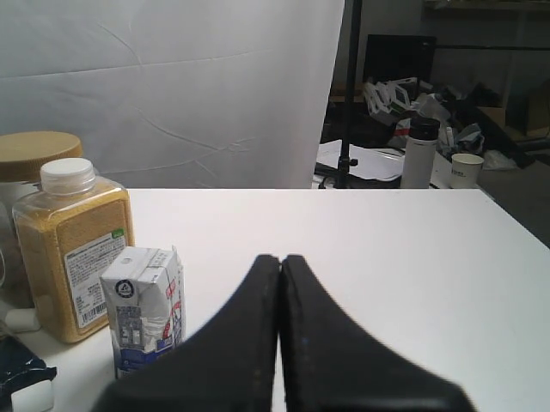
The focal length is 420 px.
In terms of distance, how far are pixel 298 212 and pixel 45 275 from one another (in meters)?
0.36

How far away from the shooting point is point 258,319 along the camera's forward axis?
0.08 m

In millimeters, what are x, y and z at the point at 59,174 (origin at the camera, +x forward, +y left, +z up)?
(340, 171, 11)

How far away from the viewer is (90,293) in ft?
1.24

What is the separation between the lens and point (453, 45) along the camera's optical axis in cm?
342.4

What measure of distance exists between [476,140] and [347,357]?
11.232 feet

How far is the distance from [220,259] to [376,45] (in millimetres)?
3312

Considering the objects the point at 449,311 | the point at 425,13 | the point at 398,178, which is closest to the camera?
the point at 449,311

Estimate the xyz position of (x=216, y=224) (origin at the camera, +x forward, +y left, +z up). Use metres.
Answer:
(0.589, 0.081, -0.050)

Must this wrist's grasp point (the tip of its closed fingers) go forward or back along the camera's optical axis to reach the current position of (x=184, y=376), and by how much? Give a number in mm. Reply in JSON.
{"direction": "back", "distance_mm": 62}

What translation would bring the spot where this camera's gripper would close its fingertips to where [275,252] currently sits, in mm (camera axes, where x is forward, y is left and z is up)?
(408, 0, -47)

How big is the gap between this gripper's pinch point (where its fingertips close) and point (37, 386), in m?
0.29

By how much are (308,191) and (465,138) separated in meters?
2.83

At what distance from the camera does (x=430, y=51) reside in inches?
135.71

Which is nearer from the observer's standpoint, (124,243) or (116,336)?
(116,336)

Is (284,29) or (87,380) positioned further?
(284,29)

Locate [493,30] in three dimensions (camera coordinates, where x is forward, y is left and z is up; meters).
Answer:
(3.374, -1.731, 1.247)

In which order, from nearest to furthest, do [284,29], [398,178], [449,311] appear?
[449,311]
[284,29]
[398,178]

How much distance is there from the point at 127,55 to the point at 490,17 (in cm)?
327.7

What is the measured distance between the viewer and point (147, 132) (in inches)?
41.25

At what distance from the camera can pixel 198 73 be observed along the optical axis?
3.289 ft

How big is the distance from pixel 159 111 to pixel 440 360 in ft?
2.79

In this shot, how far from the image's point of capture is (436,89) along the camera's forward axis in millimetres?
3535

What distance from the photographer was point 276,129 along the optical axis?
1.06 m

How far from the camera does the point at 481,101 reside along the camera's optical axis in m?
3.52

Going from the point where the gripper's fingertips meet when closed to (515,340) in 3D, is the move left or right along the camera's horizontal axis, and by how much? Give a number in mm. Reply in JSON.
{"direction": "right", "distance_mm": 225}

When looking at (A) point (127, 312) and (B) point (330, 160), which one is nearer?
(A) point (127, 312)
